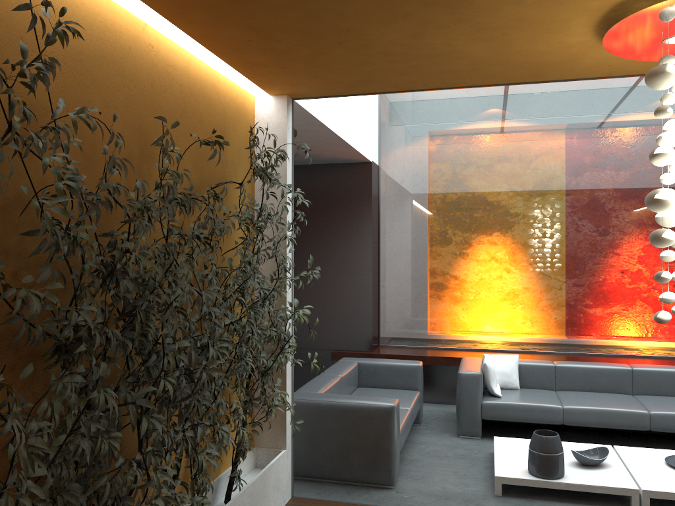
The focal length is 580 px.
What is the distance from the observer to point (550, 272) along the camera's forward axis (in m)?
7.28

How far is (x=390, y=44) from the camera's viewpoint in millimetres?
3261

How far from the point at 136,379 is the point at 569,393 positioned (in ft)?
16.4

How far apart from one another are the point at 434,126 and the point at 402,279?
205cm

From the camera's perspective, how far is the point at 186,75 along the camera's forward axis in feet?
11.0

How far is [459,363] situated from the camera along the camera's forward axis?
6.99m

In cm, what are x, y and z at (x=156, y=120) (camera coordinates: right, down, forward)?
(-95, -69, 306)

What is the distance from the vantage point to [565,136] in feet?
23.8

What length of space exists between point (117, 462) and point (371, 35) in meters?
2.38

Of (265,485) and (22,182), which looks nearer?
(22,182)

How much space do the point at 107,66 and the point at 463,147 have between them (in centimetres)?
560

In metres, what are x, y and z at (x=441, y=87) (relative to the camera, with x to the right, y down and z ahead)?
(0.73, -1.16, 4.11)

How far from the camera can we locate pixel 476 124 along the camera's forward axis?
7.51 meters

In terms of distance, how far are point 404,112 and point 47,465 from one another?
670cm

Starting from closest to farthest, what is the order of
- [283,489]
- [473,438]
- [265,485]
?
[265,485] → [283,489] → [473,438]

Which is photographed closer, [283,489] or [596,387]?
[283,489]

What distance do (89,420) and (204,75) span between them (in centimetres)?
234

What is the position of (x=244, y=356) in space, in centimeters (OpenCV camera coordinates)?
(-48, 54, 302)

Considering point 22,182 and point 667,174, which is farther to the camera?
point 667,174

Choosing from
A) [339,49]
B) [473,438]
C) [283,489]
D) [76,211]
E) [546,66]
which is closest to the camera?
[76,211]

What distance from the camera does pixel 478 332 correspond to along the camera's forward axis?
24.6ft

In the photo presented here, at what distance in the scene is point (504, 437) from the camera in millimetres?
5859

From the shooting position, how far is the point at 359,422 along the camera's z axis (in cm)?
459
